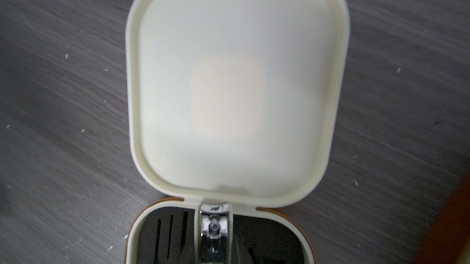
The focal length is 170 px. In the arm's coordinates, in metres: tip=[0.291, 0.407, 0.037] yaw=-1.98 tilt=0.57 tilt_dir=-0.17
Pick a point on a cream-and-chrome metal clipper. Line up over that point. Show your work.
Cream-and-chrome metal clipper: at (213, 231)
Where the gripper would land: (220, 244)
Error right in the image ≈ 0.000 m
Error up in the image ≈ 0.013 m
Image right, in the arm's axes = (cos(yaw), sin(yaw)) = (cos(-1.98), sin(-1.98)) = (-0.398, -0.917)
Image up, in the arm's axes = (-sin(yaw), cos(yaw)) = (0.917, -0.398)
Move = error right × image right + error up × image up = 0.000 × (-0.398, -0.917) + 0.013 × (0.917, -0.398) = (0.012, -0.005) m
New position = tip + move = (0.291, 0.407) + (0.012, -0.005) = (0.303, 0.402) m
Length of the move = √(0.012² + (-0.005)²) = 0.013 m
Lined up already (within 0.02 m)? 0.013 < 0.02, so yes
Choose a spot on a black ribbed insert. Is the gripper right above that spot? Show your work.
Black ribbed insert: at (151, 258)
Where the gripper would land: (220, 244)
Error right in the image ≈ -0.048 m
Error up in the image ≈ -0.017 m
Image right, in the arm's axes = (cos(yaw), sin(yaw)) = (cos(-1.98), sin(-1.98)) = (-0.398, -0.917)
Image up, in the arm's axes = (-sin(yaw), cos(yaw)) = (0.917, -0.398)
Move = error right × image right + error up × image up = -0.048 × (-0.398, -0.917) + (-0.017) × (0.917, -0.398) = (0.004, 0.051) m
New position = tip + move = (0.291, 0.407) + (0.004, 0.051) = (0.295, 0.458) m
Length of the move = √(0.004² + 0.051²) = 0.051 m
Lined up (within 0.02 m)? 0.051 ≥ 0.02, so no
